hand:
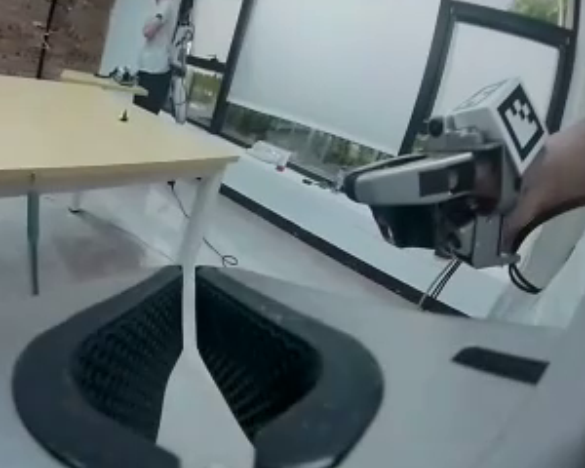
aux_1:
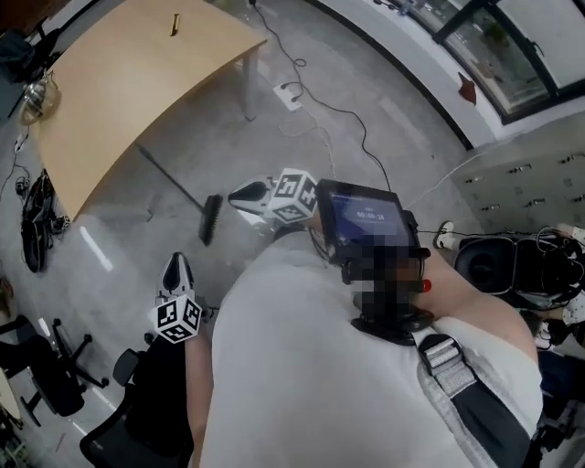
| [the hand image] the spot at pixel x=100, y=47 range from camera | 2.65 m |
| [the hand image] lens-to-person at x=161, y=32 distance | 1.58 m |
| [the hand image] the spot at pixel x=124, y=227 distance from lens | 1.50 m |
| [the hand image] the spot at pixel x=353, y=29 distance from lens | 1.99 m |
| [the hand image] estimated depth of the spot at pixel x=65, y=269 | 1.05 m |
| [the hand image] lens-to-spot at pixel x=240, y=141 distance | 2.67 m |
